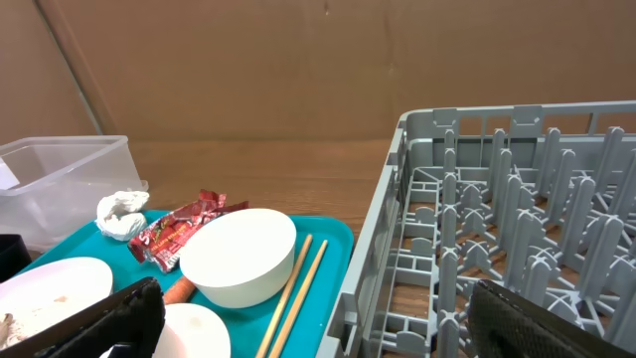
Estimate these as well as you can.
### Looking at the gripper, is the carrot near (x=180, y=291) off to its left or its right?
left

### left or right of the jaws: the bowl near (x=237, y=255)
left

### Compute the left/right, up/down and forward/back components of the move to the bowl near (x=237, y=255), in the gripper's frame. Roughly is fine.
Move the gripper 8 centimetres left, 14 centimetres down and 20 centimetres forward.

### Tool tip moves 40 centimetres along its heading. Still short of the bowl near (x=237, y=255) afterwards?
no

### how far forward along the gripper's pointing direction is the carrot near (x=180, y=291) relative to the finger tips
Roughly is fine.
Looks like 17 centimetres.

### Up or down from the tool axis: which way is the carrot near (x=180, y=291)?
Shift down.

